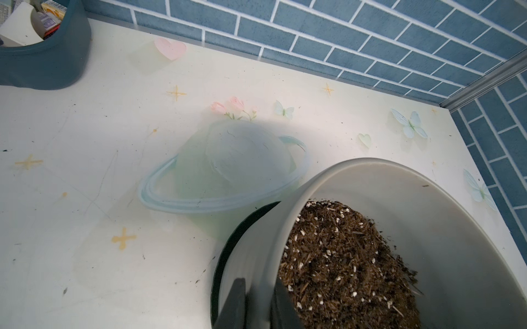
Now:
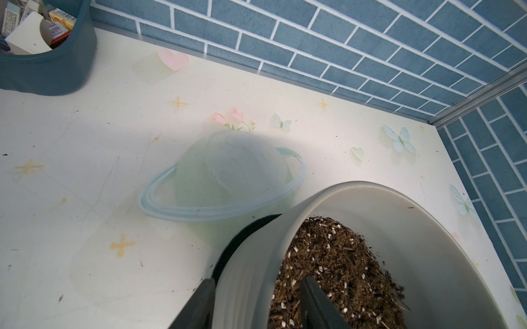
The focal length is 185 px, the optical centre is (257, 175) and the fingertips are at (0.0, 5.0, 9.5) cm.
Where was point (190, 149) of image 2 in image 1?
[189, 140]
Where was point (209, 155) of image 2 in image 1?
[209, 145]
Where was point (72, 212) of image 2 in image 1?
[72, 207]
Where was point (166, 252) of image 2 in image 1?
[168, 244]
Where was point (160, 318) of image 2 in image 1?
[164, 310]
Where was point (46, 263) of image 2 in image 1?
[49, 257]
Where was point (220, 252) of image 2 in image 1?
[224, 244]
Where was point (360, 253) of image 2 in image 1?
[370, 237]
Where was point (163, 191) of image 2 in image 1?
[163, 183]
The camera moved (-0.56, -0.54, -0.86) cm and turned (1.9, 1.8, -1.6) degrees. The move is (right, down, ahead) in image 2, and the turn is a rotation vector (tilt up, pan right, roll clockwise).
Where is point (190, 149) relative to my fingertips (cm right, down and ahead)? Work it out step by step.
Match in image 1: (189, 140)
Lens distortion: small
Corrected for the turn = (189, 140) rotated by (-1.9, -1.8, 1.6) degrees = (184, 144)
Disparity in x = 184 - 190 = -6 px, too small to triangulate
Estimated depth ≈ 28.8 cm
Right of the camera ≈ -10.5 cm
Down from the camera ≈ -3.9 cm
Offset = (right, down, depth) - fingertips = (-10.5, -3.9, 28.8) - (0.0, 5.0, 9.5) = (-10.5, -8.9, 19.3) cm
Is that point where the fingertips would close? no
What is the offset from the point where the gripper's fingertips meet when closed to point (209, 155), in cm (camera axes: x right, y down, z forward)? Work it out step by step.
Match in image 1: (209, 145)
Lens distortion: small
Corrected for the turn = (209, 145) rotated by (-1.9, -1.8, 1.6) degrees = (204, 150)
Disparity in x = 204 - 209 = -5 px, too small to triangulate
Estimated depth ≈ 29.5 cm
Right of the camera = (x - centre x) * depth / focal length = (209 - 257) * 29.5 / 185 = -7.7 cm
Down from the camera = (y - centre y) * depth / focal length = (155 - 175) * 29.5 / 185 = -3.2 cm
Offset = (right, down, depth) - fingertips = (-7.7, -3.2, 29.5) - (0.0, 5.0, 9.5) = (-7.7, -8.2, 20.0) cm
Is that point where the fingertips would close? no
